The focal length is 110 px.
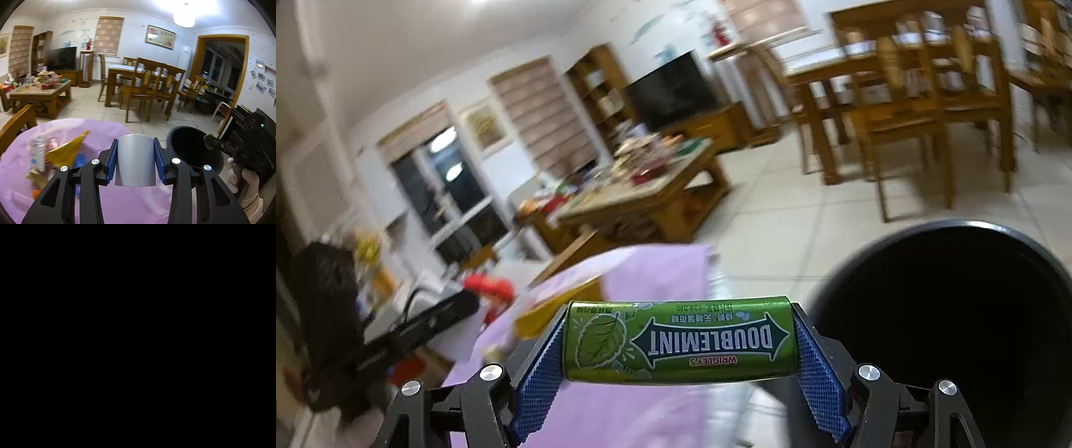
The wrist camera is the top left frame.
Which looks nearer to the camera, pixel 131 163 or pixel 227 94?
pixel 131 163

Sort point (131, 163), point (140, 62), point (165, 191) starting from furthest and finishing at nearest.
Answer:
point (140, 62) > point (165, 191) > point (131, 163)

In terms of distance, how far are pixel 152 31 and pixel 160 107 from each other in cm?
265.3

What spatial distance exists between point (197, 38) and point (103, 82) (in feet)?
12.75

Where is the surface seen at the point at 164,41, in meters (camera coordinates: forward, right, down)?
(3.122, 0.955, -2.488)

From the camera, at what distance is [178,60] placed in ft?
11.43

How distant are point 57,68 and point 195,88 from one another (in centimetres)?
434.4

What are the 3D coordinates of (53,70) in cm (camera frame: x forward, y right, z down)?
(255.5, -277.0, -140.2)

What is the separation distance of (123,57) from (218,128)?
3.72 m

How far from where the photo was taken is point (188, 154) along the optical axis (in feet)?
1.54

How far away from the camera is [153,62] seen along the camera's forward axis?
1391 mm

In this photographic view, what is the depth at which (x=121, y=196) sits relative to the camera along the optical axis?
18.0cm

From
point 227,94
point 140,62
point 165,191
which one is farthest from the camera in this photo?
point 227,94

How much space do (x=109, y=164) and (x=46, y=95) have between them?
176.8cm

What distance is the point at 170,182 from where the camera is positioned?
62 millimetres

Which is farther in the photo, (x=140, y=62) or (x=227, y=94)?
(x=227, y=94)

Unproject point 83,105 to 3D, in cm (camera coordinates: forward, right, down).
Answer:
(199.8, -111.8, -14.0)

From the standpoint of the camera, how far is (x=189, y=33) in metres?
2.92

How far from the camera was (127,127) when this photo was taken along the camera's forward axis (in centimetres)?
170.1

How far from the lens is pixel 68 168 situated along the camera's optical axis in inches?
2.33

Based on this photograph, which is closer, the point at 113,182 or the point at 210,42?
the point at 113,182

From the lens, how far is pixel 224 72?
359.8 cm

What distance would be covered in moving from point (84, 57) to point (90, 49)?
13.38 inches
